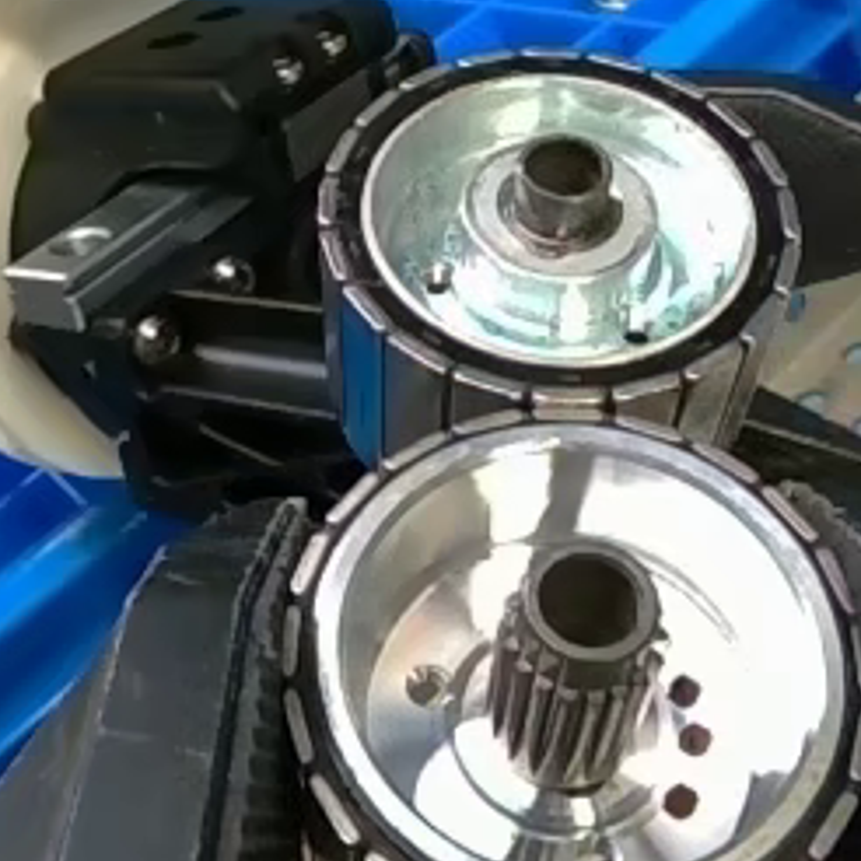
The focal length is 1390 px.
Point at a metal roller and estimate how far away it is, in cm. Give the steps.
Pixel: (558, 232)
Edges: (324, 263), (796, 239)
Size in the image = √((796 − 324)² + (263 − 239)²) = 473 px
Physical size ≈ 3.9 cm
Distance from the camera = focal length × physical size / size in the image = 1390 × 3.9 / 473 = 11.5 cm
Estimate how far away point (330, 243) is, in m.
0.12
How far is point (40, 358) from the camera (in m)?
0.17
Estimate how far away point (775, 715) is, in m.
0.08
